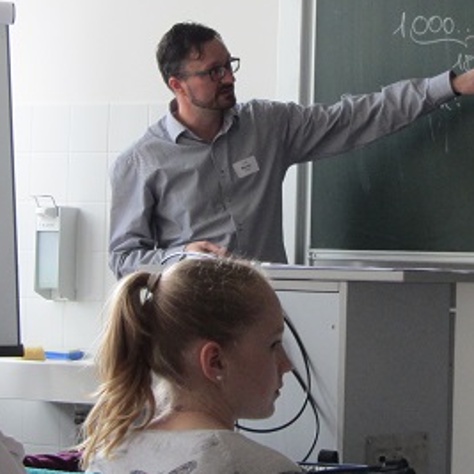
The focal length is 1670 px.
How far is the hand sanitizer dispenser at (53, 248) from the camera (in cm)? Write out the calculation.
Edge pixels: (51, 197), (50, 300)
Actual size ≈ 33.7 cm
Size in pixels = sqrt((51 - 50)^2 + (300 - 197)^2) = 103 px
Depth = focal length * actual size / size in pixels = 1670 * 33.7 / 103 = 546.4 cm
